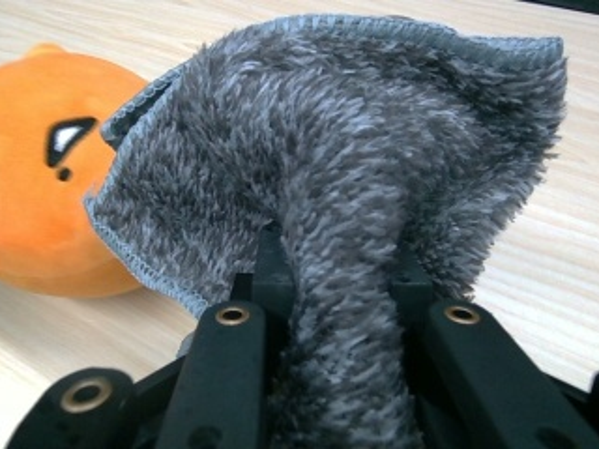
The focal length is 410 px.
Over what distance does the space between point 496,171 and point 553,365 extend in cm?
16.1

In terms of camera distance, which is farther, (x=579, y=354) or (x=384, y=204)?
(x=579, y=354)

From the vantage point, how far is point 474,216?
3.76 inches

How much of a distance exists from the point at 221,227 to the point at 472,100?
0.215 ft

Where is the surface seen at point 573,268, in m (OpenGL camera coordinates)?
(0.154, -0.025, -0.231)

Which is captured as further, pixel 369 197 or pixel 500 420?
pixel 369 197

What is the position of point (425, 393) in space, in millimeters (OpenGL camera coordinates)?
(22, -29, -71)

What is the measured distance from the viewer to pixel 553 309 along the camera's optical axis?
0.718ft

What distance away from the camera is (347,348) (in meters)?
0.072

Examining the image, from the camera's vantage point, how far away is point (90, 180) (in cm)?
16.7

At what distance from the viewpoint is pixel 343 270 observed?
0.075 metres

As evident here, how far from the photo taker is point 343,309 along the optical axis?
73mm

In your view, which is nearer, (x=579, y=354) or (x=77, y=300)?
(x=579, y=354)

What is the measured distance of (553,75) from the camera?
0.082 meters

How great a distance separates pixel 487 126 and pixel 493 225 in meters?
0.024

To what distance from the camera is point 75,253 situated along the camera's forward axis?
0.563 ft

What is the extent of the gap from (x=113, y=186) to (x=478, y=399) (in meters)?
0.097

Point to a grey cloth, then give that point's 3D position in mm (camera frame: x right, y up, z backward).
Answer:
(343, 169), at (8, 11, -78)
